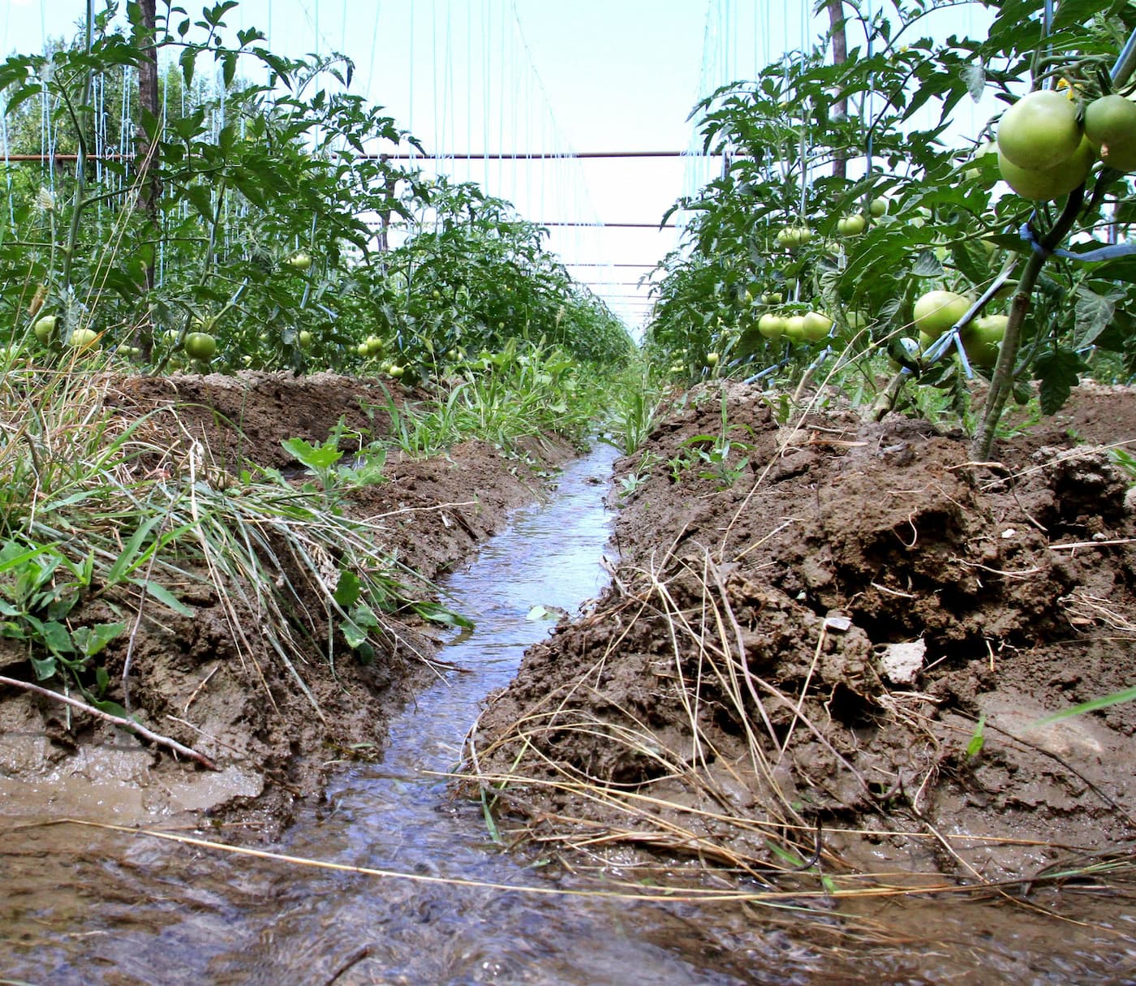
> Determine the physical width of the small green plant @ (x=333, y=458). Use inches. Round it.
About 4 in.
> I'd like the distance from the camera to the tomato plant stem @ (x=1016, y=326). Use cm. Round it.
About 115 cm.
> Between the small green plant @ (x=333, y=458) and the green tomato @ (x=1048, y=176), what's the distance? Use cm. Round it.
About 66 cm, straight-line.
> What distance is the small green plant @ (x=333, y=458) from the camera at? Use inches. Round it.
Looks like 49 in.
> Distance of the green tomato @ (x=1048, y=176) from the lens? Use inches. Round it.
Close to 39 in.
